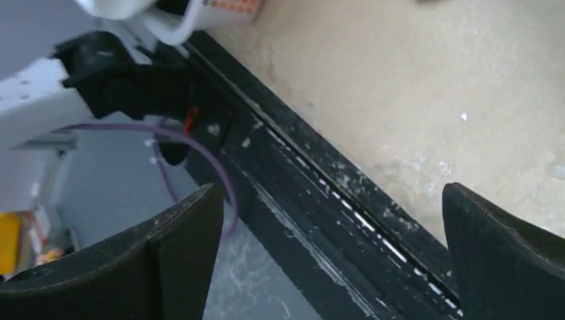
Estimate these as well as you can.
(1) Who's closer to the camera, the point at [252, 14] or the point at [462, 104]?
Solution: Looks like the point at [462, 104].
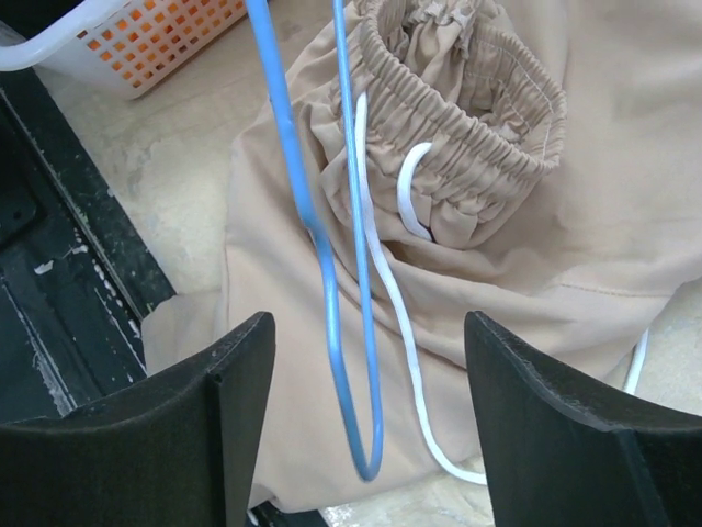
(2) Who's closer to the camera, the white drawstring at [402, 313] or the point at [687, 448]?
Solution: Looks like the point at [687, 448].
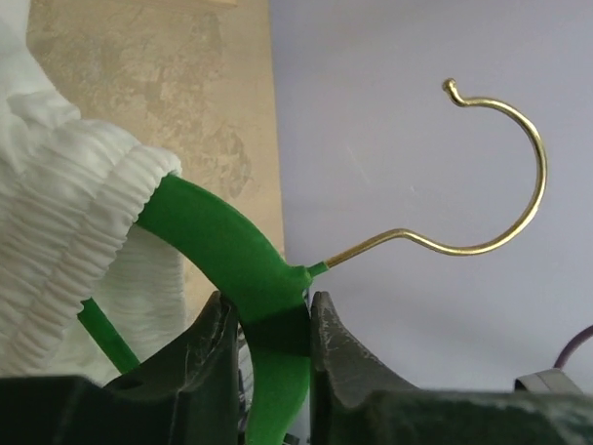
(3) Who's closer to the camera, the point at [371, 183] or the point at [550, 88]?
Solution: Looks like the point at [550, 88].
